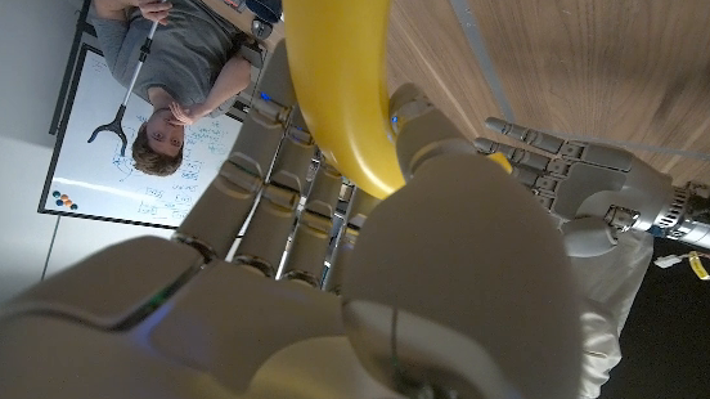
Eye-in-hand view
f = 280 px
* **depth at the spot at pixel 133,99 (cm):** 139
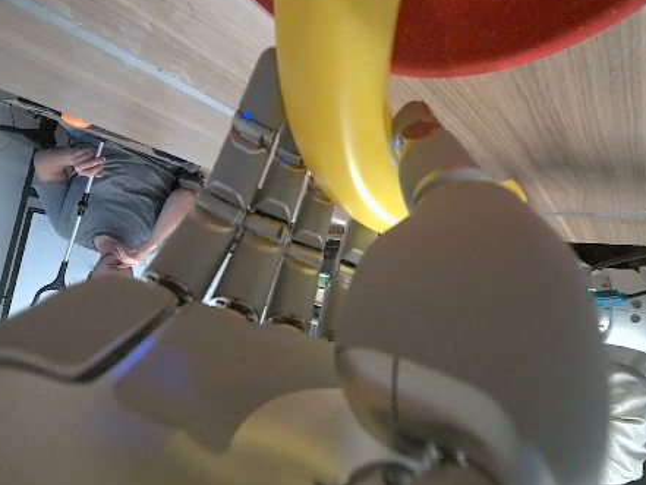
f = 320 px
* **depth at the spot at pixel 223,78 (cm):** 31
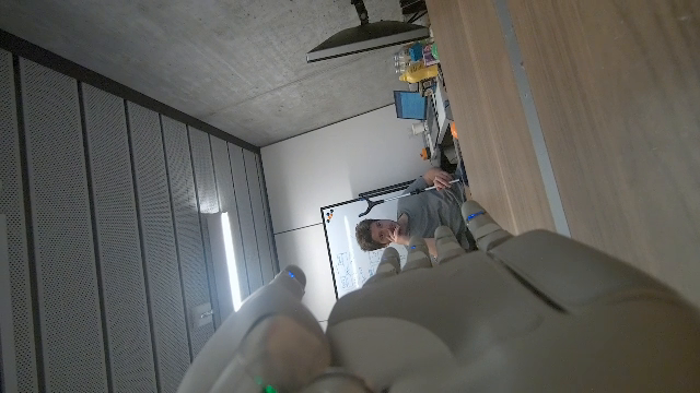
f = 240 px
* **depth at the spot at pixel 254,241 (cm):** 219
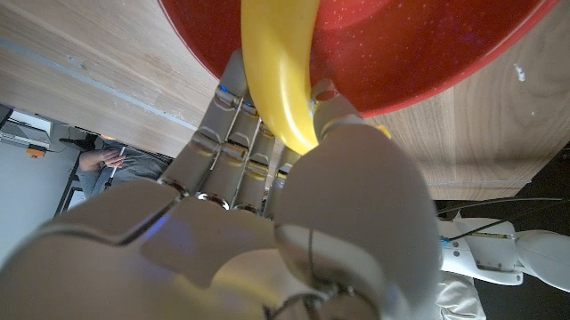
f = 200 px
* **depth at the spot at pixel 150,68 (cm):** 22
